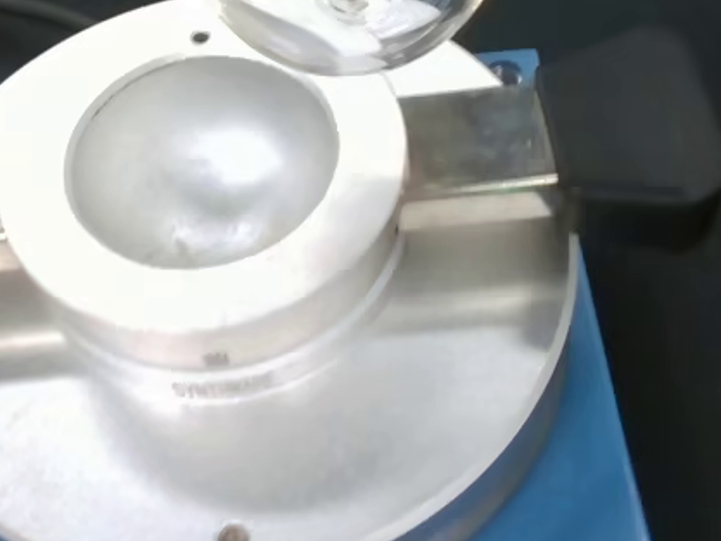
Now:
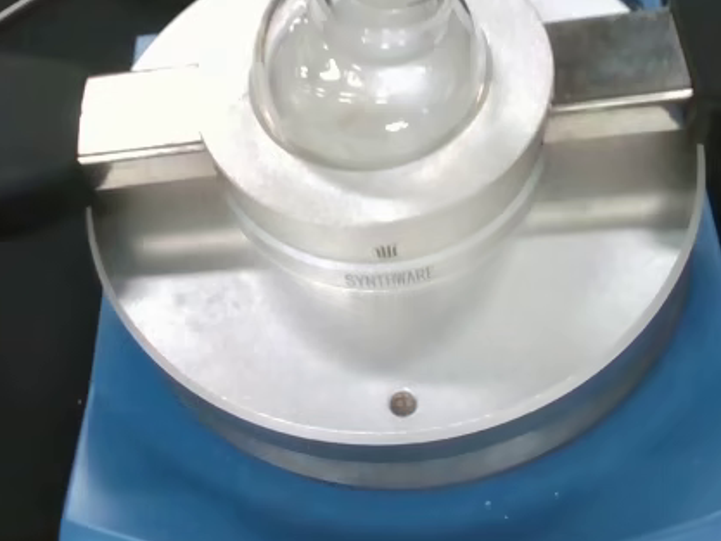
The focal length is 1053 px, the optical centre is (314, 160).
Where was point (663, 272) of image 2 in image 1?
[531, 376]
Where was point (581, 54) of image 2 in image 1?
[440, 133]
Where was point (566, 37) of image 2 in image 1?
[423, 113]
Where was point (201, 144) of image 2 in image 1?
[2, 234]
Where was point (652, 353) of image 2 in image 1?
[523, 465]
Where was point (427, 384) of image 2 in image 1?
[264, 515]
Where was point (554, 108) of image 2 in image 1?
[408, 194]
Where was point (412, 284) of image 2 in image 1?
[250, 394]
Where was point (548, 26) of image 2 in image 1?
[404, 102]
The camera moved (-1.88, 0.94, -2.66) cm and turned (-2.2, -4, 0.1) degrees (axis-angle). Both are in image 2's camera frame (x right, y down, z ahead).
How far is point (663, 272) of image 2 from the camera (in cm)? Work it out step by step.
Same point in image 1: (531, 376)
Lens distortion: small
Without the rotation = (531, 376) rotated by (2.2, 4, -0.1) degrees = (607, 337)
Shift in y = 337 - 272 = 65 px
Pixels from centre = 337 - 160 = 177 px
Depth = (focal length * move down - pixels from centre * move ahead) / shift = (1053 * 0.94 - 177 * (-2.66)) / 65 = (989.82 - (-470.82)) / 65 = 1460.64 / 65 = 22.5 cm
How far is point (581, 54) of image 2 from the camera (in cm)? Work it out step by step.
Same point in image 1: (440, 133)
Lens distortion: small
Without the rotation = (440, 133) rotated by (2.2, 4, -0.1) degrees = (516, 92)
Shift in x = 516 - 581 = -65 px
Pixels from centre = 516 - 314 = 202 px
Depth = (focal length * move right - pixels from centre * move ahead) / shift = (1053 * (-1.88) - 202 * (-2.66)) / (-65) = (-1979.64 - (-537.32)) / (-65) = -1442.32 / (-65) = 22.2 cm
